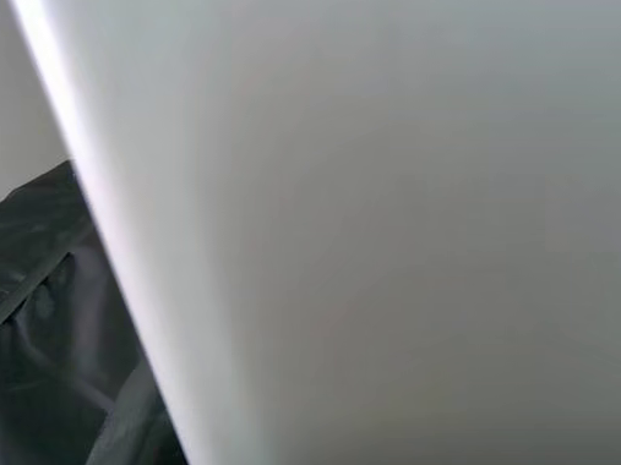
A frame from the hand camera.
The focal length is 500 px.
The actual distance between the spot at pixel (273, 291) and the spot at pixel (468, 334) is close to 3 cm.
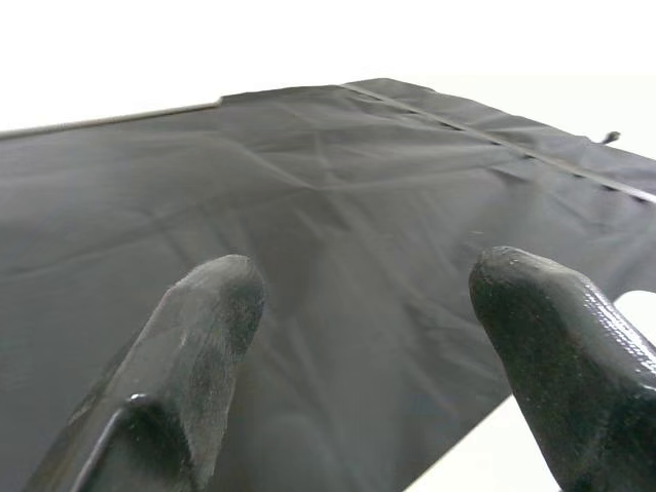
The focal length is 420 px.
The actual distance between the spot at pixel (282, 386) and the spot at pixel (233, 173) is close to 21 cm.
